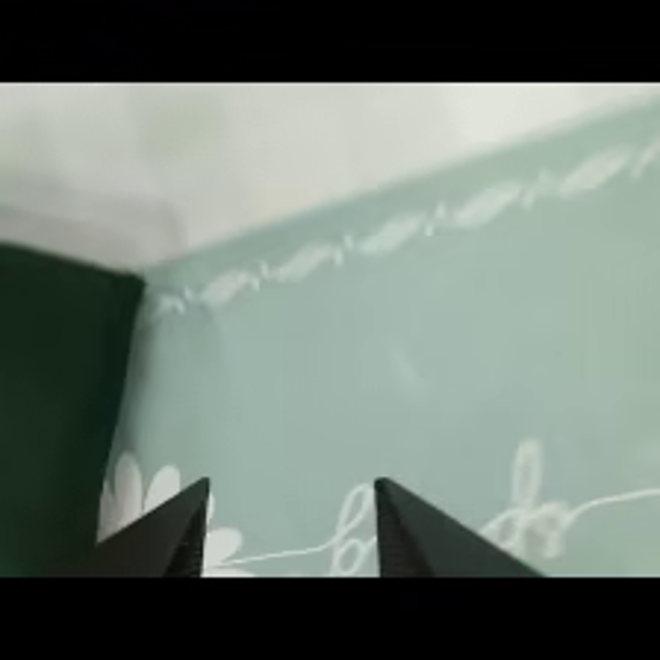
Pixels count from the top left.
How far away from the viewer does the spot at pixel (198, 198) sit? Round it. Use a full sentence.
The estimated depth of the spot at pixel (198, 198) from the camera is 0.28m.
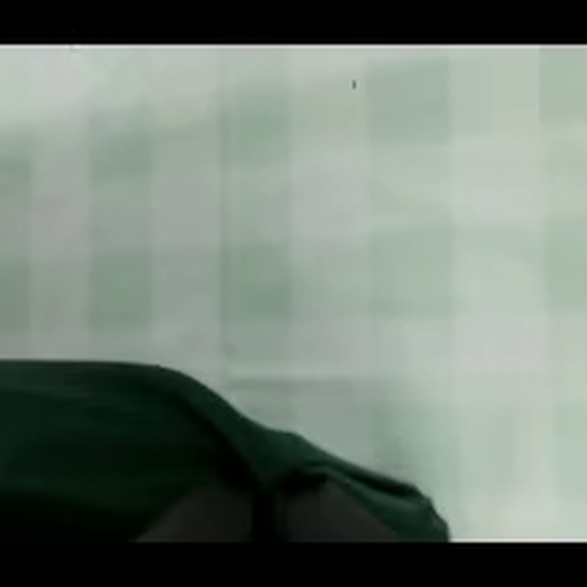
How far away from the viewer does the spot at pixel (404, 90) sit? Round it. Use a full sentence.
The estimated depth of the spot at pixel (404, 90) from the camera is 0.34m.
